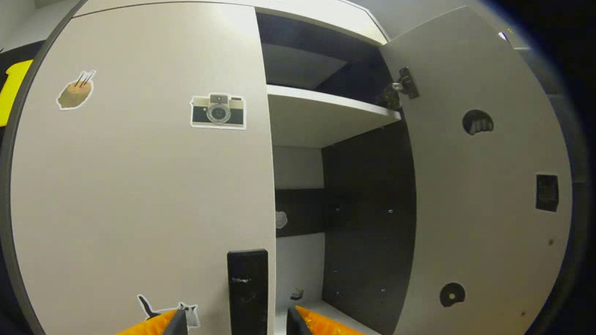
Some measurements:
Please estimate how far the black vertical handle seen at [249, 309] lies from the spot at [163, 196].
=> 0.121 meters
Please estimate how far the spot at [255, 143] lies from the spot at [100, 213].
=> 0.148 meters
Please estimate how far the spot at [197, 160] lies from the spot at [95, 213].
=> 0.101 meters
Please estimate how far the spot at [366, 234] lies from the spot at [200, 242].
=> 0.350 meters
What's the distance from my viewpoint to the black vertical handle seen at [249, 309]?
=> 0.141 meters
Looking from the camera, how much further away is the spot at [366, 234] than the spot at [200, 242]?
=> 0.266 meters
